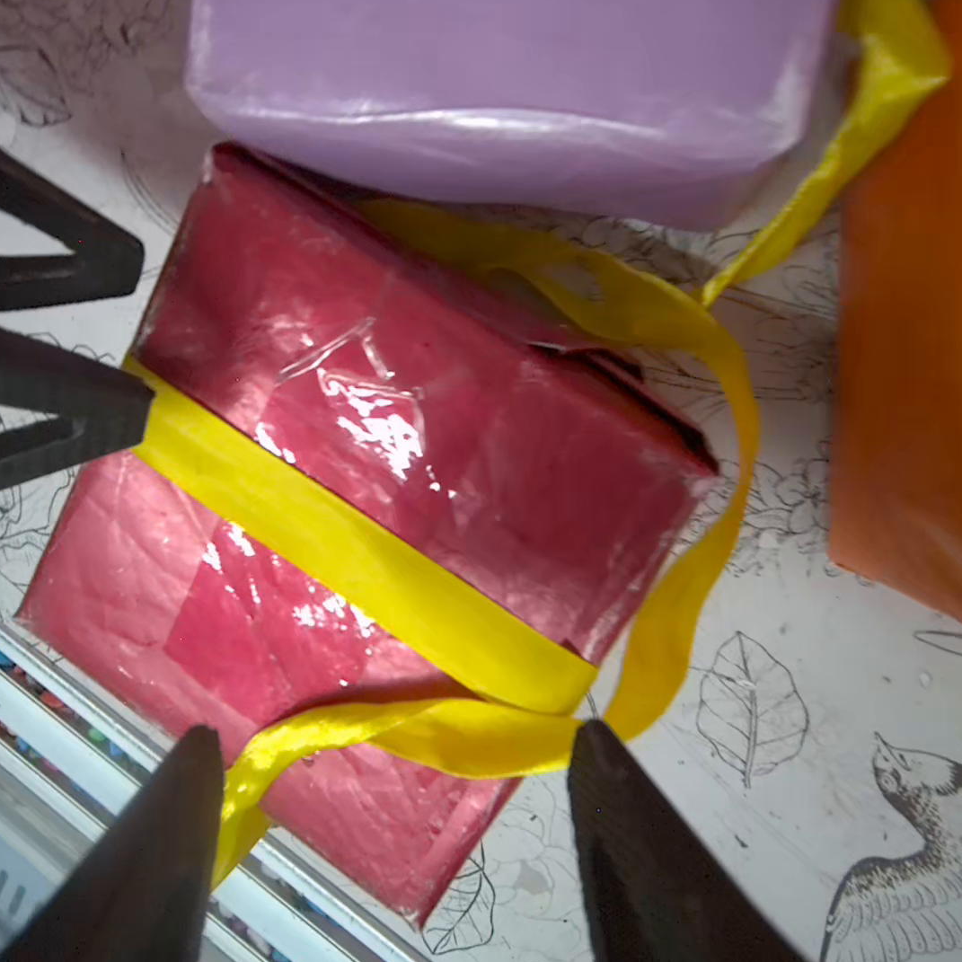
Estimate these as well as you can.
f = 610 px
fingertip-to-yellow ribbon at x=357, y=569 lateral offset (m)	left: 0.010
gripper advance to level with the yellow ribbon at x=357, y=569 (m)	0.050
